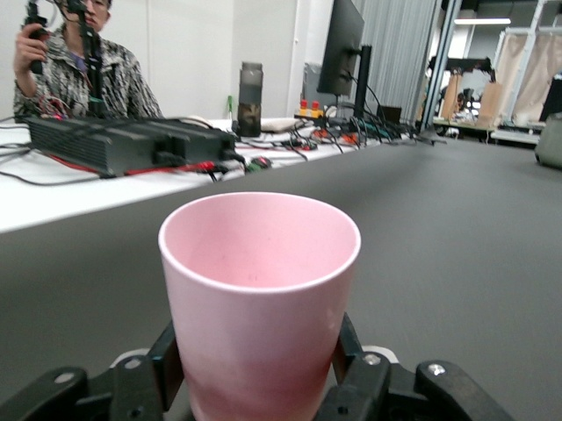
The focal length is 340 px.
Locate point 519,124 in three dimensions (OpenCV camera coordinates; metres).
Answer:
(1.769, -0.671, 2.531)

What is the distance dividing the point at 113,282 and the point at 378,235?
0.259 meters

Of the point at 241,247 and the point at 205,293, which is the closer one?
the point at 205,293

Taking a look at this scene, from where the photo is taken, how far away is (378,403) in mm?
87

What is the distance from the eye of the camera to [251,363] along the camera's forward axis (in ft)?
0.325

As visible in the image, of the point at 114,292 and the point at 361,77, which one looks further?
the point at 361,77

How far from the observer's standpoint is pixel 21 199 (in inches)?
15.34

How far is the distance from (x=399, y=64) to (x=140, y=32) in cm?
181.9

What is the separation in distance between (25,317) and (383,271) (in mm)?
256

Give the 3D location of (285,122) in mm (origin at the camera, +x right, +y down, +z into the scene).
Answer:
(8, -344, 1274)

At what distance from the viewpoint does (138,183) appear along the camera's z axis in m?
0.489

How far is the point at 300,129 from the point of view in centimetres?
132.3

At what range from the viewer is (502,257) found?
346 mm

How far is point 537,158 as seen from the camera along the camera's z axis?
1.020m

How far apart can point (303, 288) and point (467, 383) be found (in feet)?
0.190

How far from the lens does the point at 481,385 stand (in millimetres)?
182

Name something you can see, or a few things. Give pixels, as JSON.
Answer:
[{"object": "cup", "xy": [259, 288]}]

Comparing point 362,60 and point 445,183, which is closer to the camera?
point 445,183
